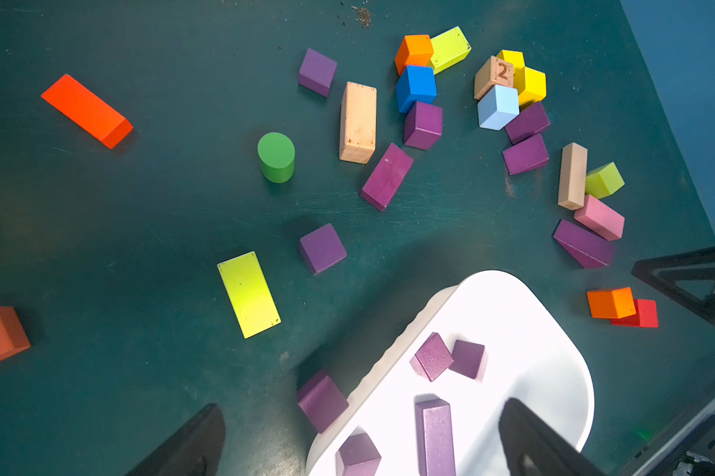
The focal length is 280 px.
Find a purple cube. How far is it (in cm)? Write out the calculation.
Position in the image: (318, 67)
Opposite edges: (301, 66), (333, 78)
Span in the image = √((333 − 301)² + (78 − 66)²) = 34 px
True span ≈ 3.1 cm
Depth = focal length × true span / span in the image = 280 × 3.1 / 34 = 25.5 cm
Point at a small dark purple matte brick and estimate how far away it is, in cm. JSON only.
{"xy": [321, 399], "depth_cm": 21.1}
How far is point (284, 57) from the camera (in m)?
0.27
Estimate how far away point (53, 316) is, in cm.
19.7
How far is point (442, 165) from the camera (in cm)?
30.2
